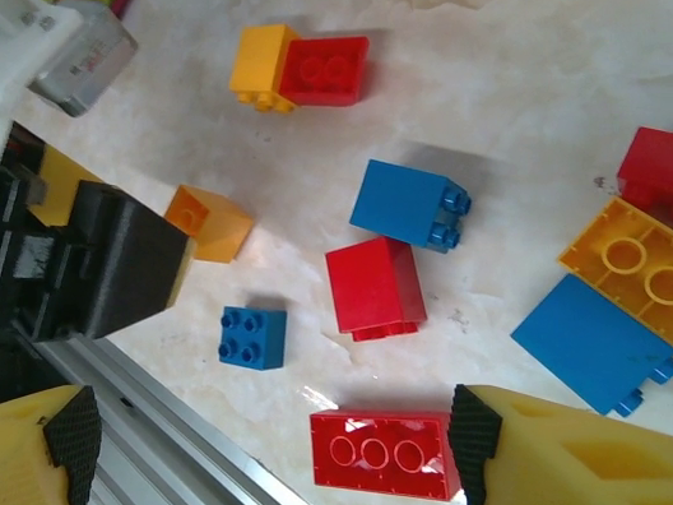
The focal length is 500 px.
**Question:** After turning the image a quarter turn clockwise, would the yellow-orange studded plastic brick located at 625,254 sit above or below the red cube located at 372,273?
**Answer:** below

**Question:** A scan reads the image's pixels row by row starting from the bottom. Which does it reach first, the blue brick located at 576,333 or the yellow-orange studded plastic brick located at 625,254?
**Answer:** the blue brick

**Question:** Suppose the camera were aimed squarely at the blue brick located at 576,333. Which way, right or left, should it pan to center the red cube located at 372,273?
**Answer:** left

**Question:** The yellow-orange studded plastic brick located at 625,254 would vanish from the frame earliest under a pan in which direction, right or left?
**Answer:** left

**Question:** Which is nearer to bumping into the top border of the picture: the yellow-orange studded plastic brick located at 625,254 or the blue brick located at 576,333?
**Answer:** the yellow-orange studded plastic brick

